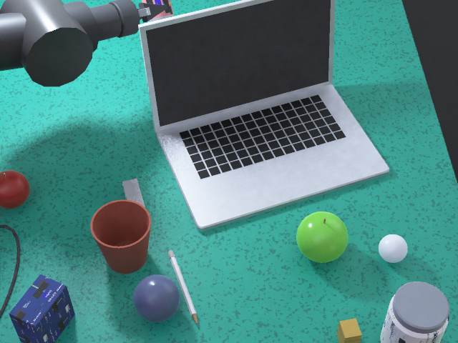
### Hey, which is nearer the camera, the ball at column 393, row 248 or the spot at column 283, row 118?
ball at column 393, row 248

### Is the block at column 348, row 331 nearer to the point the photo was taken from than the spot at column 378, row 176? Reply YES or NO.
YES.

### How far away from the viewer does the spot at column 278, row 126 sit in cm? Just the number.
133.5

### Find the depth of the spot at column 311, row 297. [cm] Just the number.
112.7

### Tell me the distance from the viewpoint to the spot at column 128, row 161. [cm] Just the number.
130.2

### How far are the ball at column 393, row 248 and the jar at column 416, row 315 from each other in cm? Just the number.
16.5

